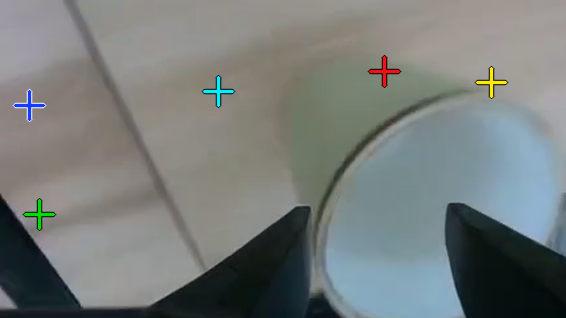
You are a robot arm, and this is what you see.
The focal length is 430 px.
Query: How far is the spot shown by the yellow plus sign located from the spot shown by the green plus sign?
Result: 327 millimeters.
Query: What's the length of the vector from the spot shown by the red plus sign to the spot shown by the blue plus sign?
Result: 219 millimeters.
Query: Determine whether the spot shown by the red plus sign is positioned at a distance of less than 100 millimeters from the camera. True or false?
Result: False.
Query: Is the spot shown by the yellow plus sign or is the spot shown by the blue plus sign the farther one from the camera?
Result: The spot shown by the yellow plus sign.
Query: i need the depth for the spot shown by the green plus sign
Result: 288 millimeters.
